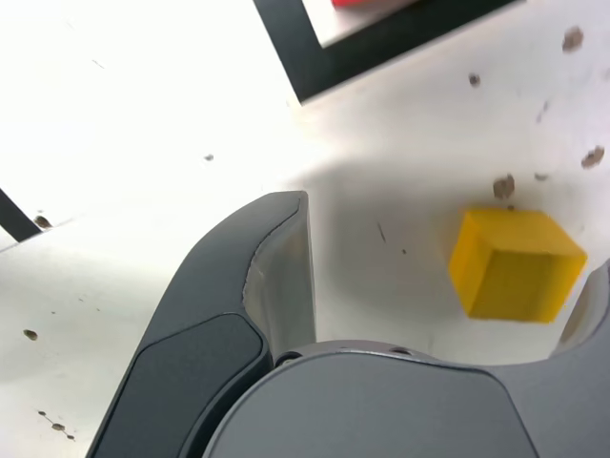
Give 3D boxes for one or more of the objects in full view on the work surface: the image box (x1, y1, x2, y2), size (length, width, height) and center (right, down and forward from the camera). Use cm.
1. yellow cube: [449, 208, 586, 323]; [4.0, 3.9, 4.1]; [9.7, 1.5, 18.1] cm

